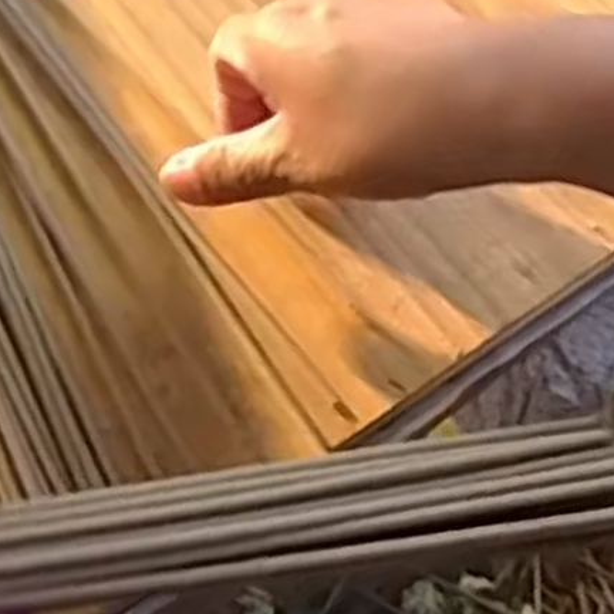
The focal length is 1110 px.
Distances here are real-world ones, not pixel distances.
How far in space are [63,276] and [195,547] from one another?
0.507 ft

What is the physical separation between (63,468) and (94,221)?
85 mm

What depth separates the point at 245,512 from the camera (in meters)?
0.252

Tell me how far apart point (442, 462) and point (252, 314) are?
0.122m

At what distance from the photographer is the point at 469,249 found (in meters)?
0.381

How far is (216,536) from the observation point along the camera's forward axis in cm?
24.8

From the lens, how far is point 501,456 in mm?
269

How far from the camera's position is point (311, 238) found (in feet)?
1.251

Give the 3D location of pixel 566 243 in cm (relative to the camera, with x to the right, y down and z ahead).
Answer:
(9.0, -2.2, 38.2)

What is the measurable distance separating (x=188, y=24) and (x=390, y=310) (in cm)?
13.7

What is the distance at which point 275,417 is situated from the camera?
35.8cm

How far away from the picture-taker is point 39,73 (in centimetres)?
40.2

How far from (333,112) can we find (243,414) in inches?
4.11

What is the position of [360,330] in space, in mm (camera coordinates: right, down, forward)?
(18, 7, 370)

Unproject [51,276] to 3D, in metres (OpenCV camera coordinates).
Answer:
(-0.084, -0.011, 0.376)

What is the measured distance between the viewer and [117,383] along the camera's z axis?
14.23 inches

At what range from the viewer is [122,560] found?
0.796ft
